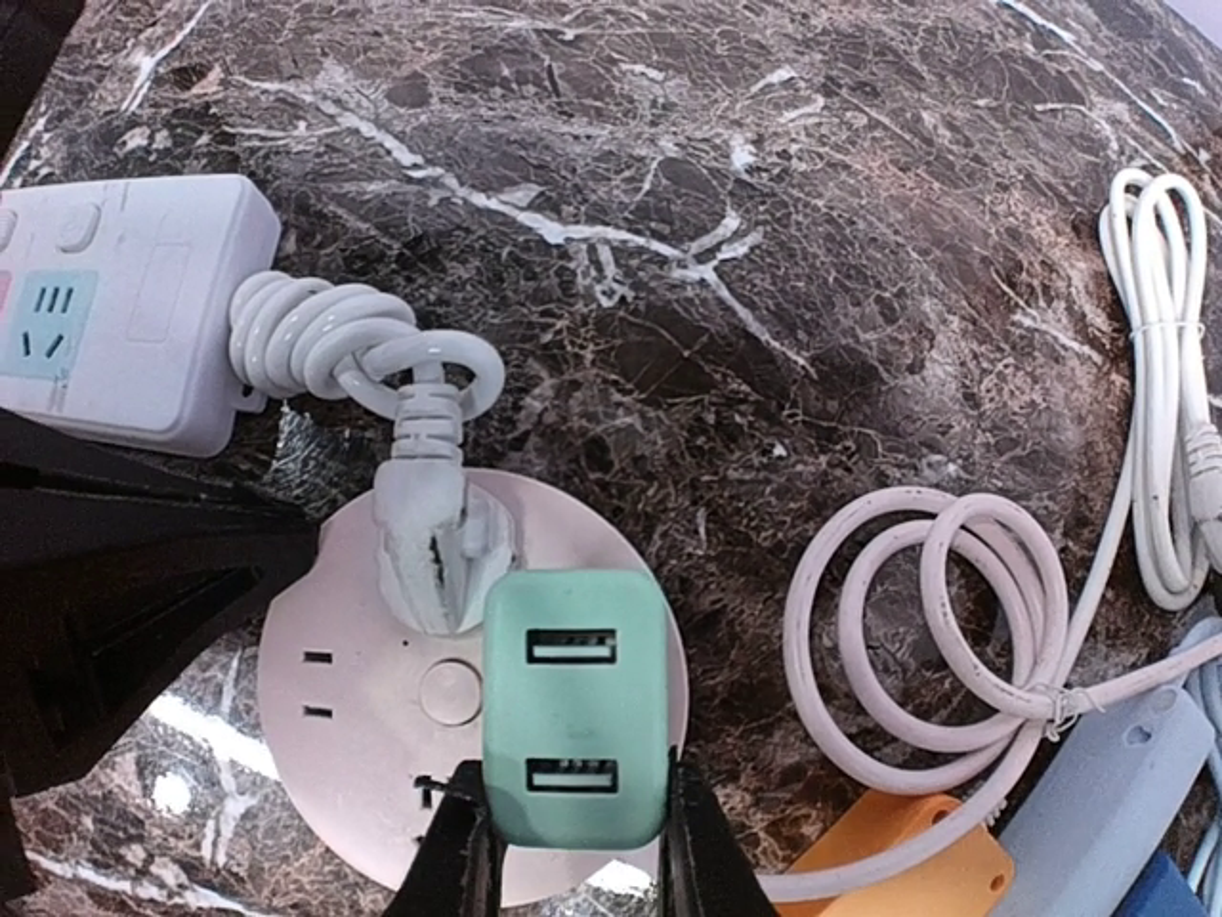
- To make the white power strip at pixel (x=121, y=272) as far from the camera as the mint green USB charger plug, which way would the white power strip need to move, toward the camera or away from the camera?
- toward the camera
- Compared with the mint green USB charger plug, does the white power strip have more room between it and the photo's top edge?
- no
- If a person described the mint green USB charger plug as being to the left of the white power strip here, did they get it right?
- no
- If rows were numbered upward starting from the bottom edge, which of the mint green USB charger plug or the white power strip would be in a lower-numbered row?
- the mint green USB charger plug
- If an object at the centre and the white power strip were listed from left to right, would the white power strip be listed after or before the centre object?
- before
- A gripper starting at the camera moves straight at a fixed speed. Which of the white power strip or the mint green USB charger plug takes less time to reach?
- the mint green USB charger plug
